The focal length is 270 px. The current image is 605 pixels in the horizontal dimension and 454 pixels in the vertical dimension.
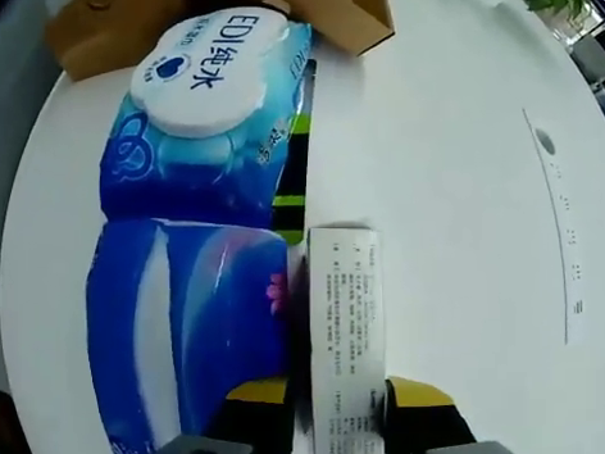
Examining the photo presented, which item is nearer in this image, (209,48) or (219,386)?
(219,386)

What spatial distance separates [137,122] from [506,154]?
297mm

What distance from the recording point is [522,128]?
225 mm

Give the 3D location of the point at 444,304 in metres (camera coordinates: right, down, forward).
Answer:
(0.095, 0.052, 0.159)

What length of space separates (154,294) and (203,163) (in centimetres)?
5.5

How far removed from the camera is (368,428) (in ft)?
0.247

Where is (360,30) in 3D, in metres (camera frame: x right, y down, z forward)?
(0.037, -0.150, 0.161)

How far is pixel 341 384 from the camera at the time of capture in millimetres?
83

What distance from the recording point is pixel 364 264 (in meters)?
0.097

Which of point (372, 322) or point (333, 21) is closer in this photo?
point (372, 322)

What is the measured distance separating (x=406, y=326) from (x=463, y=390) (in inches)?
2.93

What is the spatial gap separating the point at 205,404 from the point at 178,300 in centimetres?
4.0

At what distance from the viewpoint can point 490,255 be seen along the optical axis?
17.4cm

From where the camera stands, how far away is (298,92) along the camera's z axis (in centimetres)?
16.9

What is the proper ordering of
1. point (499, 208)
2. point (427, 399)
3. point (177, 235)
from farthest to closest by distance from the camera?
point (499, 208)
point (177, 235)
point (427, 399)

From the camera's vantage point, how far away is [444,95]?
21.2cm

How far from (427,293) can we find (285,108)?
14.3 cm

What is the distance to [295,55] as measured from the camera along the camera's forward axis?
0.143 meters

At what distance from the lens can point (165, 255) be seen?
0.094 metres

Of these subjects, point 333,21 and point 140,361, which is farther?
point 333,21

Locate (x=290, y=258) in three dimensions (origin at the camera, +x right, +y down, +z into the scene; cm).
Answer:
(-0.7, 1.8, 15.4)

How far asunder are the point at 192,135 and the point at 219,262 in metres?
0.053

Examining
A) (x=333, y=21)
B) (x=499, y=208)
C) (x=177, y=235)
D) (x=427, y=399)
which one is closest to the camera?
(x=427, y=399)
